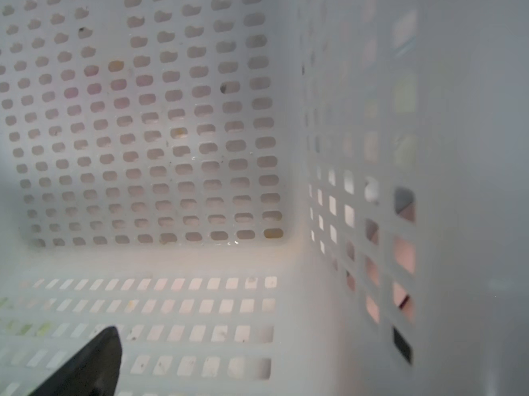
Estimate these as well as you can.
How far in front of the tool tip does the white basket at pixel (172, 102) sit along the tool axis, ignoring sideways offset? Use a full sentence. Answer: Ignoring sideways offset, the white basket is ahead of the fingertips along the tool axis by 3.9 inches.
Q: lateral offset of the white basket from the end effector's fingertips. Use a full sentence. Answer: The lateral shift required before the jaws line up with the white basket is 1.8 inches to the left.
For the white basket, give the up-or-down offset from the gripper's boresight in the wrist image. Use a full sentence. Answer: In the gripper's frame, the white basket sits relative to its pointing line, up or down, at 2.2 inches up.
